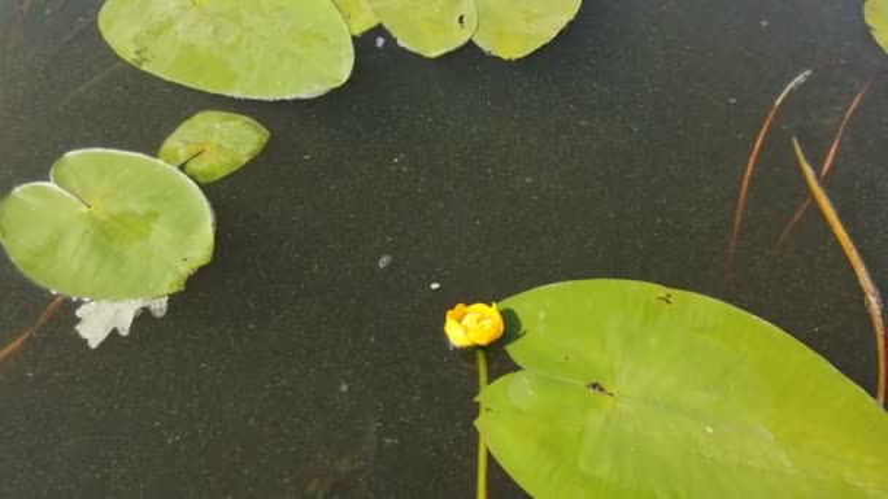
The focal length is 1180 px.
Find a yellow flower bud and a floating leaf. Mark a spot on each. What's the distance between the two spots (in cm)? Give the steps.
Yellow flower bud: at (473, 324), depth: about 82.4 cm
Floating leaf: at (213, 145), depth: about 94.5 cm
Difference across the image: about 24.5 cm
Depth difference = 94.5 - 82.4 = 12.1 cm
Distance = sqrt(difference across the image^2 + depth difference^2) = sqrt(24.5^2 + 12.1^2) = 27.3 cm
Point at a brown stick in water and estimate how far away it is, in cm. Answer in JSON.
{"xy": [855, 263], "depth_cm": 88.2}
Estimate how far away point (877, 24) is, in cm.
100.9
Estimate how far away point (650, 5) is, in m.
1.044
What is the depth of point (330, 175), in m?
0.943
